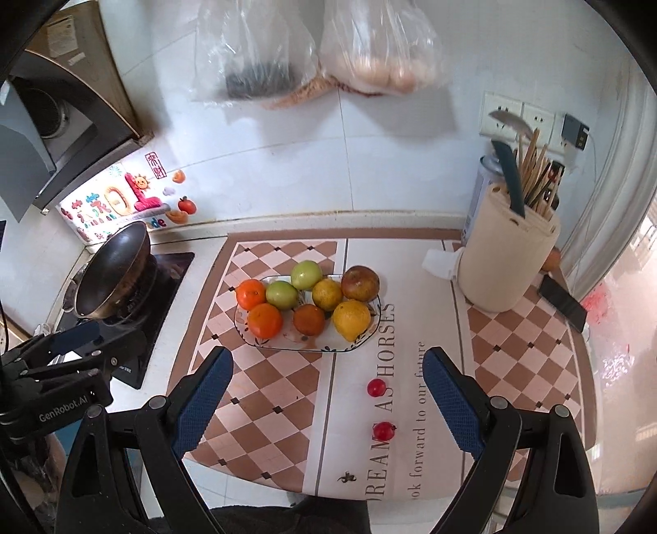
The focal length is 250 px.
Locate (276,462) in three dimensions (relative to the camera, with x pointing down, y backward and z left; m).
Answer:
(0.291, -0.320, 0.080)

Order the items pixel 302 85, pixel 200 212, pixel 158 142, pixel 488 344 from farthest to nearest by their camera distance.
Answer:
pixel 200 212 > pixel 158 142 > pixel 488 344 > pixel 302 85

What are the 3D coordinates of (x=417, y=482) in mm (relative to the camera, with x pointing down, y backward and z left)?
(305, -270, -136)

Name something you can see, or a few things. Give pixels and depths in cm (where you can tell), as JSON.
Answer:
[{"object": "lemon", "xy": [351, 319], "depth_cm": 39.3}, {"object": "dark red apple", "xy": [360, 282], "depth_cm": 41.2}, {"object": "phone", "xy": [563, 302]}, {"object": "black wok", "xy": [113, 275], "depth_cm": 55.3}, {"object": "beige utensil holder", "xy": [507, 263], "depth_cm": 32.5}, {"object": "clear patterned plate", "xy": [366, 335]}]

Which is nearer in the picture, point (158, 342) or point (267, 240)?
point (158, 342)

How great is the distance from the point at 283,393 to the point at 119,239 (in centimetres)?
64.8

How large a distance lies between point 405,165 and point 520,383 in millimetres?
471

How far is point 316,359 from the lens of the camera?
1.392 ft

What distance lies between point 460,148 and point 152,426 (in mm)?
557

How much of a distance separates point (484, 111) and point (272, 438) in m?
0.679

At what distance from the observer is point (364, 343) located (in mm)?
428

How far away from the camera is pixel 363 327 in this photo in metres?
0.399

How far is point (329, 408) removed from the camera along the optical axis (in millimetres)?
369

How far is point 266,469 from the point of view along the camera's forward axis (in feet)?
1.027

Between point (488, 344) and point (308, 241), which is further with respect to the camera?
point (308, 241)

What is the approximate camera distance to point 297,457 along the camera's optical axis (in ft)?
1.060

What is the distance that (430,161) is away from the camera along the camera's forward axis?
0.439 meters

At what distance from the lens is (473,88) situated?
0.292 meters
